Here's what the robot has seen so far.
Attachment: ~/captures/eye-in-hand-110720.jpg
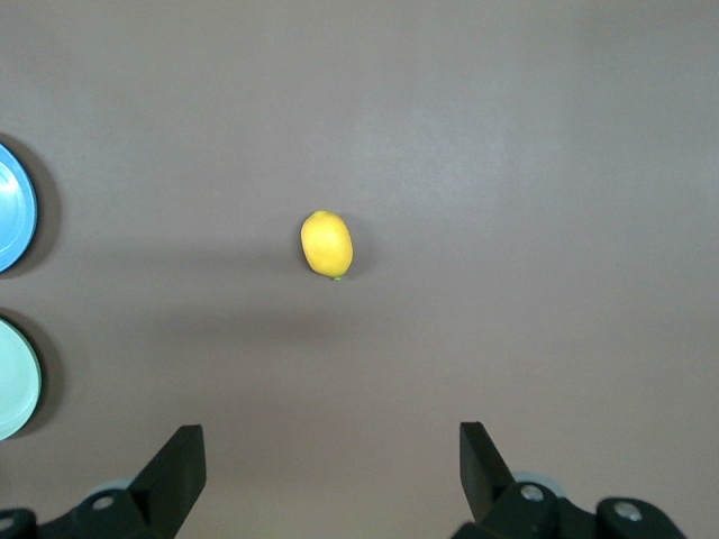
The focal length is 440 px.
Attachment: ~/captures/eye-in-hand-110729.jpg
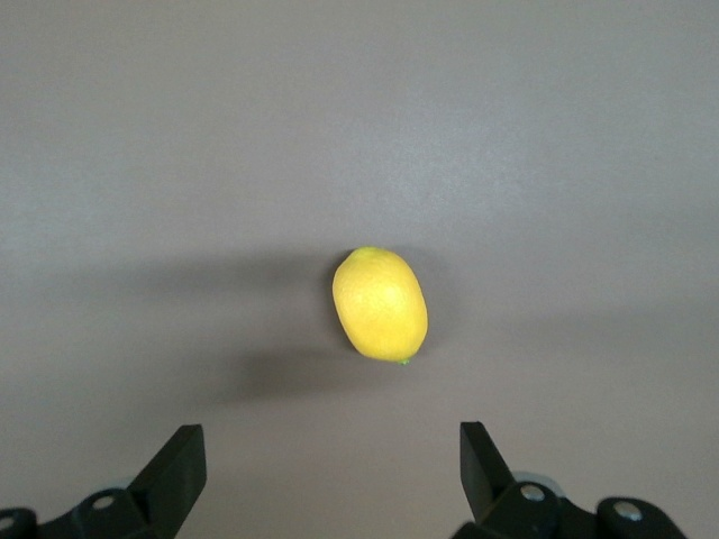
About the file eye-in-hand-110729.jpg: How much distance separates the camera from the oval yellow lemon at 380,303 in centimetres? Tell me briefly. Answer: Looks like 28.4 cm.
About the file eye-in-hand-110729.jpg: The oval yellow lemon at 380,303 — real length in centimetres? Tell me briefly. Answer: Probably 8.4 cm.
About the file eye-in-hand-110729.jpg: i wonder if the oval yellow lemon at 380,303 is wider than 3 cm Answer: yep
